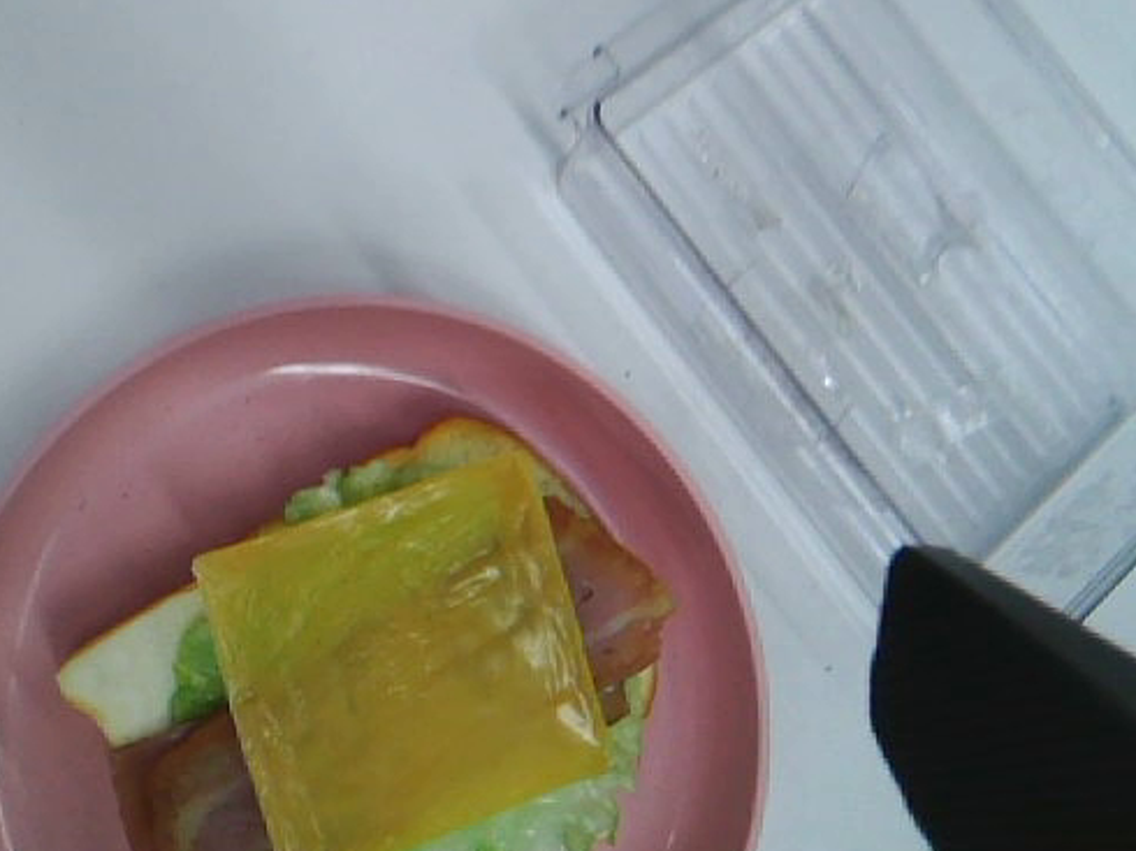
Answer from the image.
Q1. the yellow cheese slice at [397, 634] how wide
Report lengths in millimetres.
A1. 88

